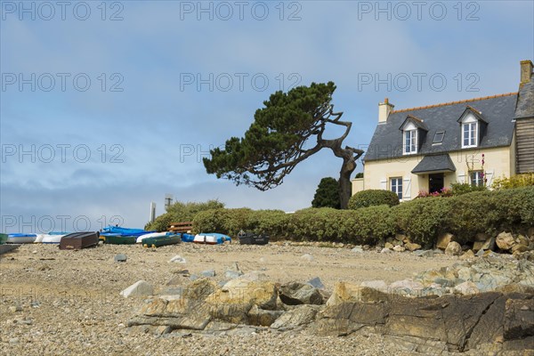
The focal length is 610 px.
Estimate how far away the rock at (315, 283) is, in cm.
1058.6
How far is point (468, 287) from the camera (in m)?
8.95
